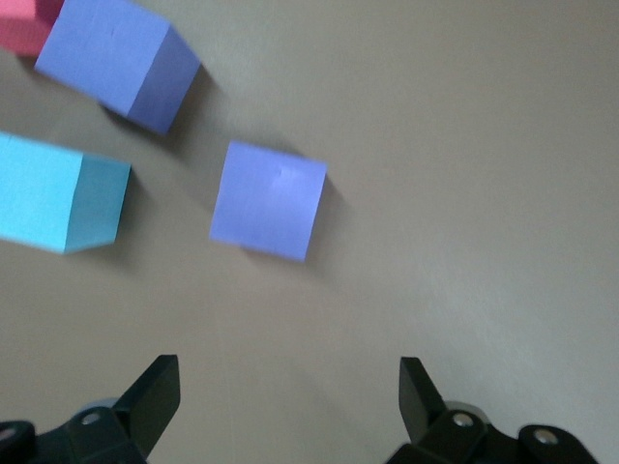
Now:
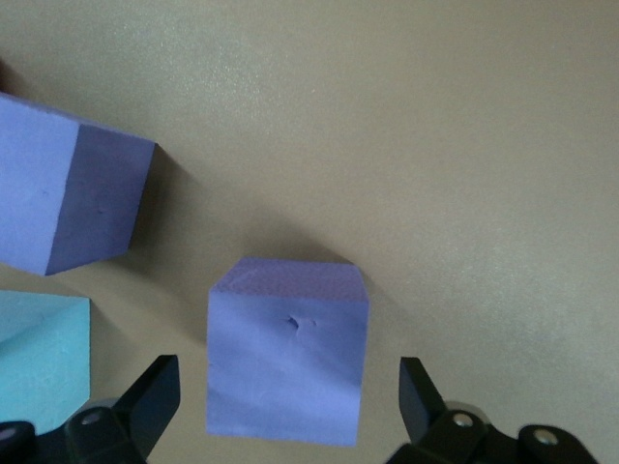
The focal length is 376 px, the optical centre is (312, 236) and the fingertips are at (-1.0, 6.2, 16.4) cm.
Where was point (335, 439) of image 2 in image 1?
[292, 252]
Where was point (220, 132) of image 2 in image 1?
[247, 63]
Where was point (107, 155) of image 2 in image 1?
[177, 54]
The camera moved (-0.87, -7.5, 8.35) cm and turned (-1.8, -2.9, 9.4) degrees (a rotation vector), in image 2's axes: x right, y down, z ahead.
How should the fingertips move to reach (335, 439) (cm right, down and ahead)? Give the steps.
Match in image 1: (292, 252)
Lens distortion: small
With the camera's turn undone = (292, 252) rotated by (1.8, 2.9, -9.4) degrees = (313, 242)
Disparity in y = 242 - 439 = -197 px
Pixels from centre = 242 - 236 = 6 px
Depth = (focal length × move down - pixels from centre × move ahead) / disparity = (376 × (-7.5) - 6 × 8.35) / (-197) = (-2820 - 50.1) / (-197) = -2870.1 / (-197) = 14.6 cm
Right of the camera = (x - centre x) × depth / focal length = (335 - 312) × 14.6 / 376 = 0.9 cm
Down from the camera = (y - centre y) × depth / focal length = (439 - 236) × 14.6 / 376 = 7.9 cm
Offset = (right, down, depth) - fingertips = (0.9, 7.9, 14.6) - (-1.0, 6.2, 16.4) = (1.9, 1.7, -1.8) cm
Between the fingers? maybe
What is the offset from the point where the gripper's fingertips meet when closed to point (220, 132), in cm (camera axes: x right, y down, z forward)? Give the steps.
Match in image 1: (247, 63)
Lens distortion: small
With the camera's turn undone = (247, 63) rotated by (1.8, 2.9, -9.4) degrees = (237, 62)
Disparity in y = 62 - 132 = -70 px
Pixels from centre = 62 - 236 = -174 px
Depth = (focal length × move down - pixels from centre × move ahead) / disparity = (376 × (-7.5) - (-174) × 8.35) / (-70) = (-2820 - (-1452.9)) / (-70) = -1367.1 / (-70) = 19.5 cm
Right of the camera = (x - centre x) × depth / focal length = (220 - 312) × 19.5 / 376 = -4.8 cm
Down from the camera = (y - centre y) × depth / focal length = (132 - 236) × 19.5 / 376 = -5.4 cm
Offset = (right, down, depth) - fingertips = (-4.8, -5.4, 19.5) - (-1.0, 6.2, 16.4) = (-3.8, -11.6, 3.1) cm
Between the fingers? no
